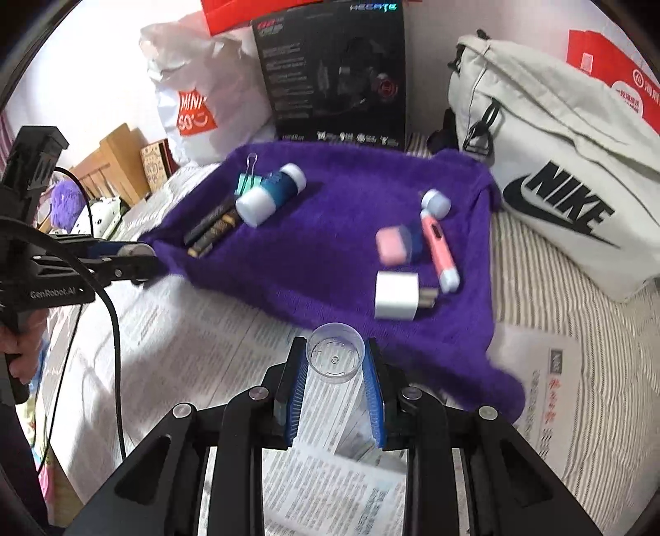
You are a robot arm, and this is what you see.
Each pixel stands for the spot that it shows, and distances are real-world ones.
A straight line from the spot at pixel column 434, row 260 to the spot at pixel column 425, row 407 would be 15 cm long.
The distance from the camera to the spot at pixel column 305, row 443 comes out to 14 cm.
From the camera's viewpoint, the farther of the spot at pixel column 434, row 260 and the spot at pixel column 425, row 407 is the spot at pixel column 434, row 260.
The scene depth at the spot at pixel column 199, row 83 is 23 cm.
The distance separating the spot at pixel column 451, row 428 and the spot at pixel column 247, row 401 is roughly 7 cm.
Judging by eye, the spot at pixel column 388, row 477 is 12 cm from the camera.
Judging by eye, the spot at pixel column 247, row 401 is 7 cm from the camera.
